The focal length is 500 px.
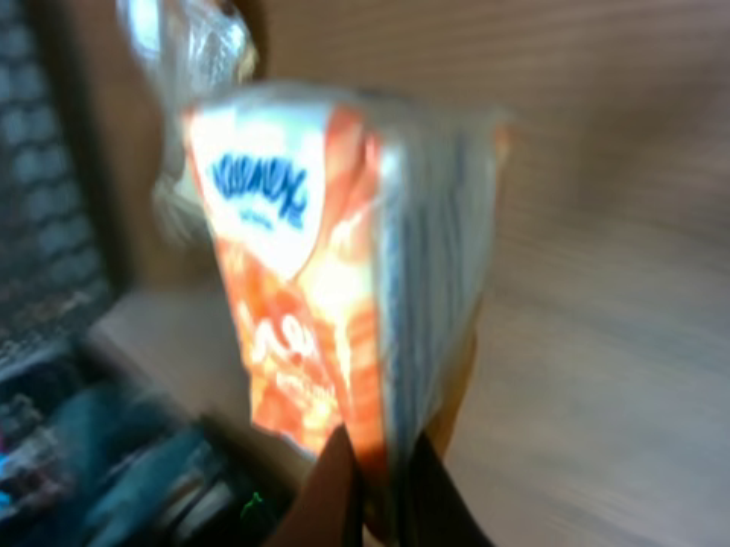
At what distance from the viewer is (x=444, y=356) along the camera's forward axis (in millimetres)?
84

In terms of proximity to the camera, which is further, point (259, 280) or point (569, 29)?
point (569, 29)

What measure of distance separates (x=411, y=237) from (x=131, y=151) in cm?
50.3

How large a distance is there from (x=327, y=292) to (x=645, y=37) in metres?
0.154

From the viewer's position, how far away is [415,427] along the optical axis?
8.0cm

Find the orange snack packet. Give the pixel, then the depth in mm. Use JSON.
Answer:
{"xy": [330, 260], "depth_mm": 69}

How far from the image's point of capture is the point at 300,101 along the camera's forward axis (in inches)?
2.78

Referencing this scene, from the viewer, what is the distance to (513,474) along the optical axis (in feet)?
0.888

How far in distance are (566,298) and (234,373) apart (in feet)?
1.225

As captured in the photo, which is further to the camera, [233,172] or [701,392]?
[701,392]

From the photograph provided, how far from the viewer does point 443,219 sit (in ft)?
0.241

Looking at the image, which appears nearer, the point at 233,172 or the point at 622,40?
the point at 233,172

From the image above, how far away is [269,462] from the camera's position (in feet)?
1.685

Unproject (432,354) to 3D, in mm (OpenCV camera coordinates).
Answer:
(11, 13, 80)

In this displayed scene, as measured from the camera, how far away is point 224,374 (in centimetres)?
52.3

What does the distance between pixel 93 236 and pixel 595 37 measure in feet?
1.741

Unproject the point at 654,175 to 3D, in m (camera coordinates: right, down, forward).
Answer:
(0.104, -0.035, 0.169)

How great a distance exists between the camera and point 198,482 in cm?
50.8
